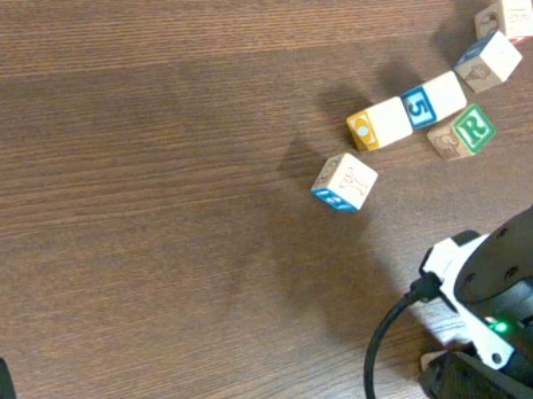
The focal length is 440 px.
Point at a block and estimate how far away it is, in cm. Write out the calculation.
Position in the image: (346, 178)
Edge pixels: (330, 205), (358, 160)
Apparent size = √((358 − 330)² + (205 − 160)²) = 53 px
True size ≈ 3.8 cm
Distance = focal length × true size ÷ apparent size = 440 × 3.8 ÷ 53 = 31.5 cm
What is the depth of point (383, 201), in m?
0.351
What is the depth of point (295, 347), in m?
0.331
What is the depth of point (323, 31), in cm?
34.3
